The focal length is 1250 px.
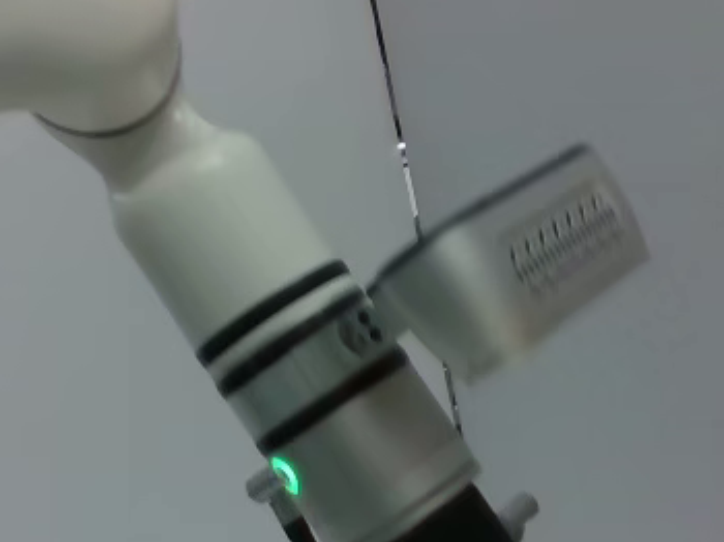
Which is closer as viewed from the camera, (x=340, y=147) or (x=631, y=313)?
(x=631, y=313)

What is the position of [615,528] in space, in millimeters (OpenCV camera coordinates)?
(169, 172, 838)

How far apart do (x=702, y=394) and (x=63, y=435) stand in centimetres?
42.6

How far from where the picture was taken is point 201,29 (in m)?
0.947

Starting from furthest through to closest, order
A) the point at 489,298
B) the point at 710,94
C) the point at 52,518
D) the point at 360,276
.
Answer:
the point at 360,276 → the point at 52,518 → the point at 710,94 → the point at 489,298

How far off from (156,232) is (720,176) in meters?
0.406

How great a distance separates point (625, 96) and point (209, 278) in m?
0.436

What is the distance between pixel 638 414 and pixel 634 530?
0.264 ft

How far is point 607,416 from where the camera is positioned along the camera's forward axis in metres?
0.830

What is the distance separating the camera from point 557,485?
88.6 centimetres

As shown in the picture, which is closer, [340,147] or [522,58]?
[522,58]

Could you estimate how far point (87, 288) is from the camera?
0.882 metres

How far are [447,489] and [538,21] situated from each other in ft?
1.657

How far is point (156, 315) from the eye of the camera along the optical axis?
89.9 cm

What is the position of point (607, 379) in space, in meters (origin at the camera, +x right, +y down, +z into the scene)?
(0.160, 0.071, 0.825)

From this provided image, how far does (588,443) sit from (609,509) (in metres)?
0.046

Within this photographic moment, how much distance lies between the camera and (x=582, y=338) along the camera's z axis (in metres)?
0.841

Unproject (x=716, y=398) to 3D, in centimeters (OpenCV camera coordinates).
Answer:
(20.8, 7.5, 74.4)

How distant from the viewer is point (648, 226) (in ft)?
2.545

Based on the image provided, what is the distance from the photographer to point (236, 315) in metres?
0.409

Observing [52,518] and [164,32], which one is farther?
[52,518]

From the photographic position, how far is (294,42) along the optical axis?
0.976 meters

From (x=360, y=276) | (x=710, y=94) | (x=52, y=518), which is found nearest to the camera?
(x=710, y=94)
